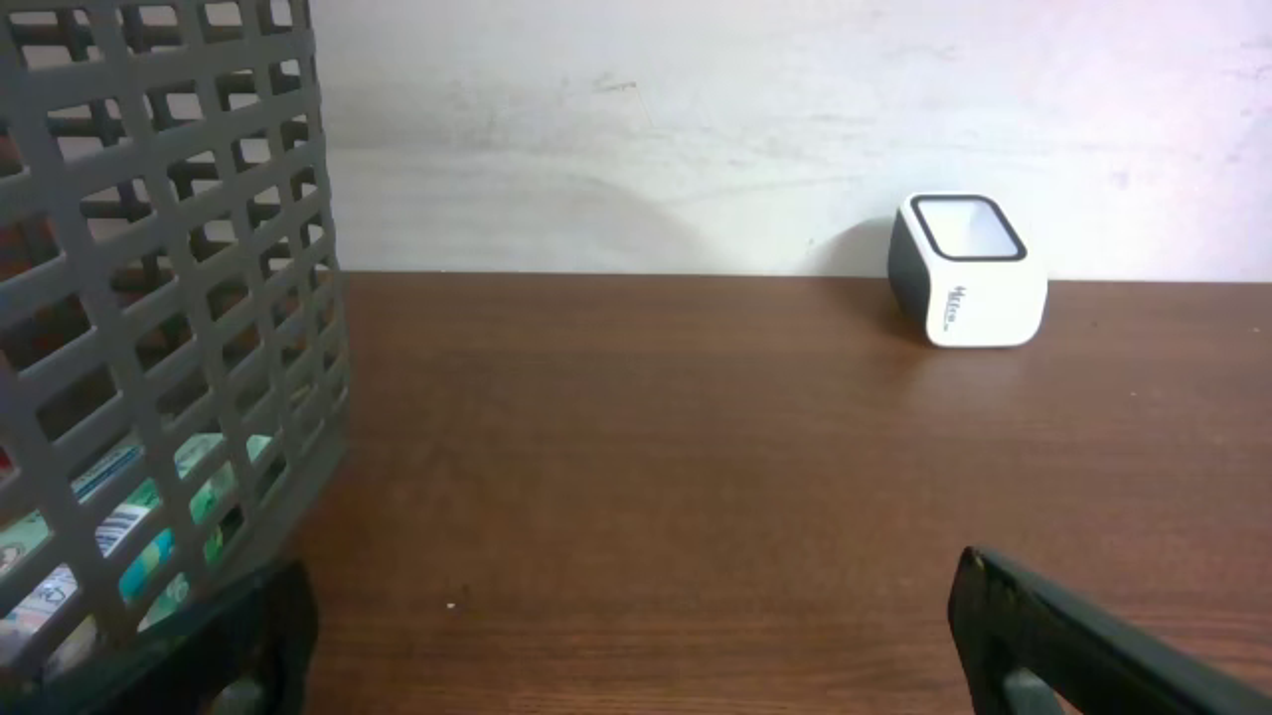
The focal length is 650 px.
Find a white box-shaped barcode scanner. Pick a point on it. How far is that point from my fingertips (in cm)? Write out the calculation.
Where the fingertips would meet: at (631, 586), depth ≈ 9.5 cm
White box-shaped barcode scanner: at (964, 269), depth ≈ 47.7 cm
Ahead = object depth − fingertip depth = 47.7 − 9.5 = 38.2 cm
Right of the fingertips ≈ 24.4 cm
Down from the fingertips ≈ -10.0 cm
Distance = √(ahead² + right² + down²) = √(38.2² + 24.4² + (-10.0)²) = 46.4 cm
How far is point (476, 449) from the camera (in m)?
0.391
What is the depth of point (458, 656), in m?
0.271
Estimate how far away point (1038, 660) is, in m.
0.075
